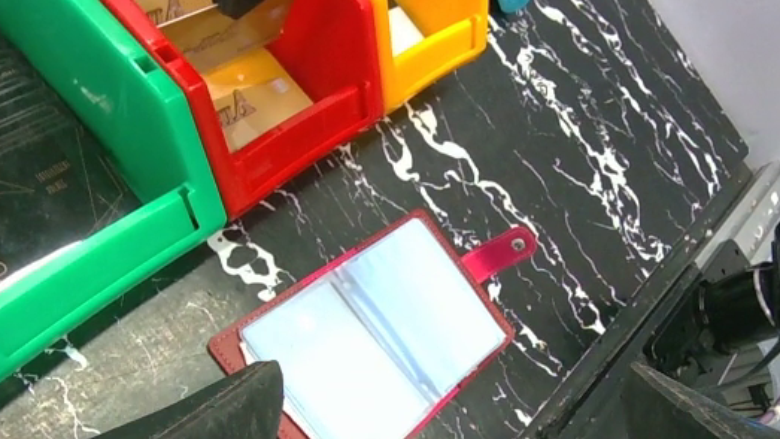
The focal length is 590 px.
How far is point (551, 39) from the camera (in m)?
0.520
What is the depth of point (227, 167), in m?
0.263
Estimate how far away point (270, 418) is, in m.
0.141
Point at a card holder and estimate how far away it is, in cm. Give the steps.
Pixel: (404, 302)
Endpoints: (343, 256), (451, 397)
Apparent size = √((451 − 343)² + (397 − 256)²) = 178 px
Actual size ≈ 10.1 cm
Depth = focal length × actual size ÷ apparent size = 590 × 10.1 ÷ 178 = 33.5 cm
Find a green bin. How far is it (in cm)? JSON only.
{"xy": [46, 14], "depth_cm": 23.0}
